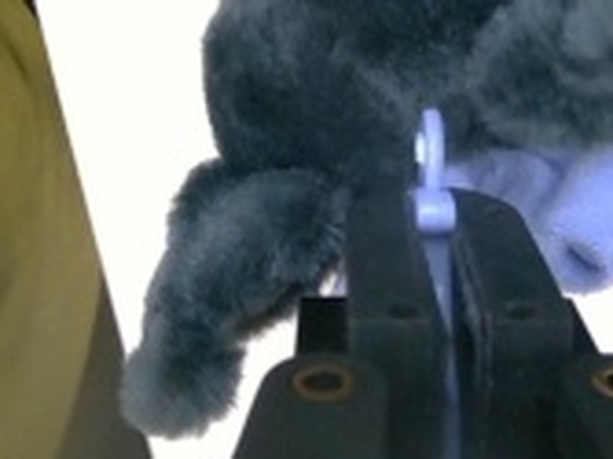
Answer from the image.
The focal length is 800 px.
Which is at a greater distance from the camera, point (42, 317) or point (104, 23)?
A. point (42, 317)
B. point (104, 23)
A. point (42, 317)

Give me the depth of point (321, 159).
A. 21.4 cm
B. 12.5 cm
B. 12.5 cm

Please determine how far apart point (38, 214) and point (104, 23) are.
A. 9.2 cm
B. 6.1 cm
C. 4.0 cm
A. 9.2 cm

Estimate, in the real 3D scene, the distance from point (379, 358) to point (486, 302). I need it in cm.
1.2 cm

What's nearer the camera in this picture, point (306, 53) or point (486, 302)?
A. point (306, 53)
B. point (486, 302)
B. point (486, 302)

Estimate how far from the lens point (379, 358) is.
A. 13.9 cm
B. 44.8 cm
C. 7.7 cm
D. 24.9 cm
C. 7.7 cm

